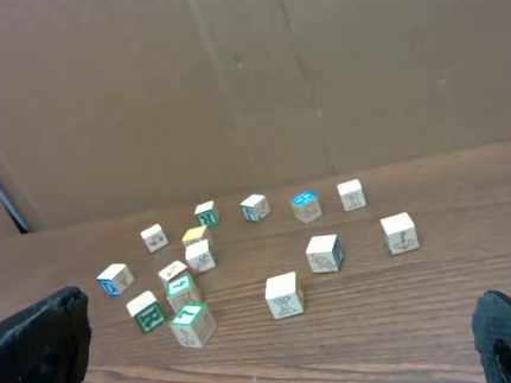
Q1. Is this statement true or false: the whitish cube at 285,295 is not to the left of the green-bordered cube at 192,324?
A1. true

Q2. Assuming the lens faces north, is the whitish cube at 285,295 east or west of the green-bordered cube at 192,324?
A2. east

